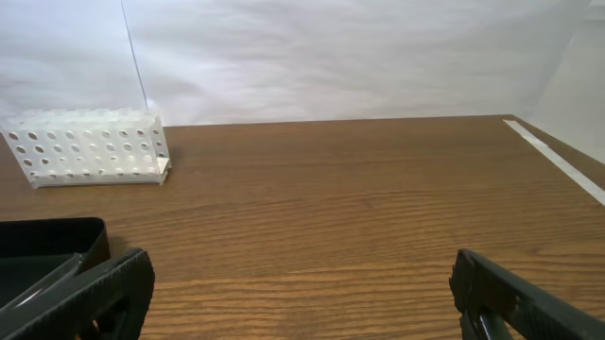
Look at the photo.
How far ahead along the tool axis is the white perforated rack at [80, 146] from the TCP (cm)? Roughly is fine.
28 centimetres.
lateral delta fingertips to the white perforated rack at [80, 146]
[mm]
319 millimetres to the left.
